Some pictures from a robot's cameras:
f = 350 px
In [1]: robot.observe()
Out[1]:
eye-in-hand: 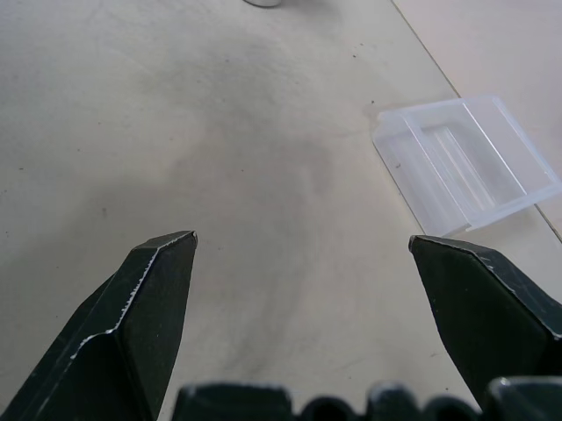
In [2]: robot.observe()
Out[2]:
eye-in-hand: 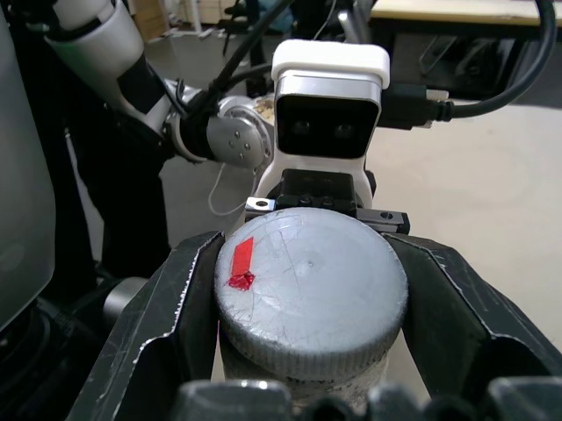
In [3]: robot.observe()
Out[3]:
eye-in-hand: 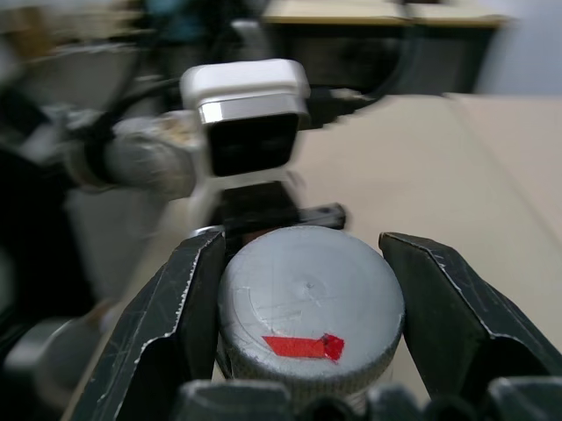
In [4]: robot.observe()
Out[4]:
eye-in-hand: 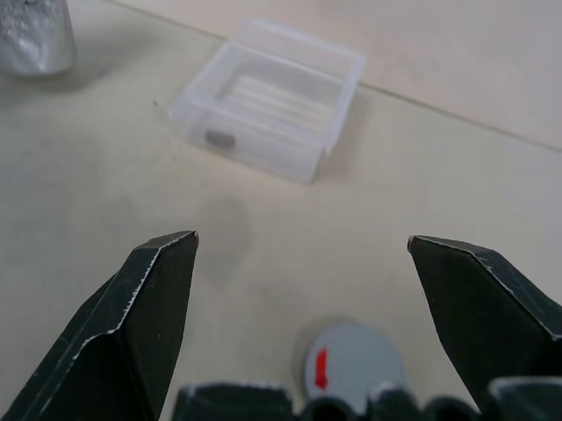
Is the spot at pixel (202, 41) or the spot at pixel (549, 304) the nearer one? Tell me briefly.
The spot at pixel (549, 304) sits closer.
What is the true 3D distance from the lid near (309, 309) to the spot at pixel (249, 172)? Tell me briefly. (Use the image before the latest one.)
About 10.0cm, straight-line.
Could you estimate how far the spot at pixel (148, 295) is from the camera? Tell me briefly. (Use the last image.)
Roughly 6.7cm from the viewpoint.
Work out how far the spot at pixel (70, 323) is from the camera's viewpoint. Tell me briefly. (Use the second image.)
It's 33.0cm away.
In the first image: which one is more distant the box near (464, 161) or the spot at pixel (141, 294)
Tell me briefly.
The box near (464, 161) sits farther back.
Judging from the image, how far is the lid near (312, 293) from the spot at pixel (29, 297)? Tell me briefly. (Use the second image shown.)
roughly 29.7cm
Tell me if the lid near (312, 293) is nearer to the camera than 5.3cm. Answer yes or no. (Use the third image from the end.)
no
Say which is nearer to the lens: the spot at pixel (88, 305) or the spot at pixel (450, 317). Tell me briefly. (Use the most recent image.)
It's the spot at pixel (88, 305).
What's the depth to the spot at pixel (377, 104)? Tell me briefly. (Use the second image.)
The spot at pixel (377, 104) sits about 13.0cm away.
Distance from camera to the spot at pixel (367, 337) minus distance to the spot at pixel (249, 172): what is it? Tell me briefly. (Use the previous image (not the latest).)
Estimated -9.3cm.
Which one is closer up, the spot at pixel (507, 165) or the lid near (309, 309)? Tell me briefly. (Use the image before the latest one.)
The lid near (309, 309) is nearer.
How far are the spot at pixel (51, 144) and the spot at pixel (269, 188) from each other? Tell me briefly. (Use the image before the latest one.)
Roughly 24.5cm in a straight line.
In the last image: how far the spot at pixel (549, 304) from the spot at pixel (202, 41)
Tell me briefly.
Best guess: 33.3cm.
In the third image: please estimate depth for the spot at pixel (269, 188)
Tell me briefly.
17.3cm from the camera.
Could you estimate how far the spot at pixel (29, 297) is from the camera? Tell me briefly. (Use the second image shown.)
The camera is 27.9cm from the spot at pixel (29, 297).
